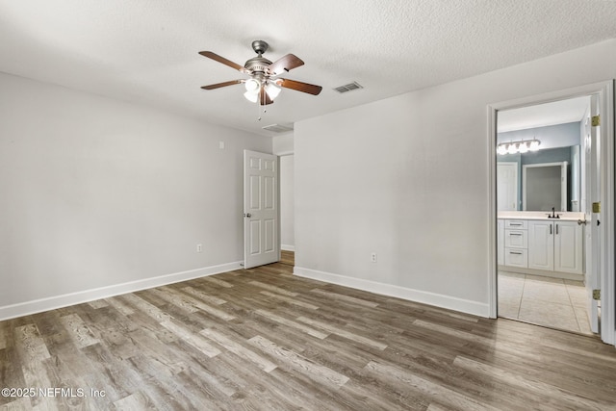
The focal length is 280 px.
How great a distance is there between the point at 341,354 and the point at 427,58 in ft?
9.02

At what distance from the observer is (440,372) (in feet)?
6.51

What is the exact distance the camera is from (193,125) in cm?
455

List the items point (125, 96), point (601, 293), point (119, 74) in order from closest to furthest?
point (601, 293) < point (119, 74) < point (125, 96)

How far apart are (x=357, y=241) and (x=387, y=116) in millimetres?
1730

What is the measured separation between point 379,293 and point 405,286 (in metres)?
0.37

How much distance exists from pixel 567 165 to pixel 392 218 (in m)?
3.77

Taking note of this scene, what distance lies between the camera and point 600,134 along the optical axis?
7.98 feet

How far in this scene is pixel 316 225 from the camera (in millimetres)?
4469

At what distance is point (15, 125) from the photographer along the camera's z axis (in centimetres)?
300

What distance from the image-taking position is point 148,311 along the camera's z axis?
3.11 meters

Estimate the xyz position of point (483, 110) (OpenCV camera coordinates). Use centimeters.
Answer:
(186, -101, 296)

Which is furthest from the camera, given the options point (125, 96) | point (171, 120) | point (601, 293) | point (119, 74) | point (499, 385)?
point (171, 120)

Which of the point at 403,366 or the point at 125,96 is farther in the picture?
the point at 125,96

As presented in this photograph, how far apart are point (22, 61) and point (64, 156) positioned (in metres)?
1.03

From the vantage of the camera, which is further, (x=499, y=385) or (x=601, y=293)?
(x=601, y=293)

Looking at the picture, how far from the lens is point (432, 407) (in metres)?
1.64

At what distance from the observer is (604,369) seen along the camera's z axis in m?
2.01

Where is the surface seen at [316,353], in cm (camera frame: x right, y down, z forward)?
(7, 118, 223)

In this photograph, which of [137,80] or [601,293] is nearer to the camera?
[601,293]

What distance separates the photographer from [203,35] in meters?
2.27

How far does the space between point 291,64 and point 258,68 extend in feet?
1.25

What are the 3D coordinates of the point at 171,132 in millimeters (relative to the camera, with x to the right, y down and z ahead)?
(-2089, -1122, 4281)
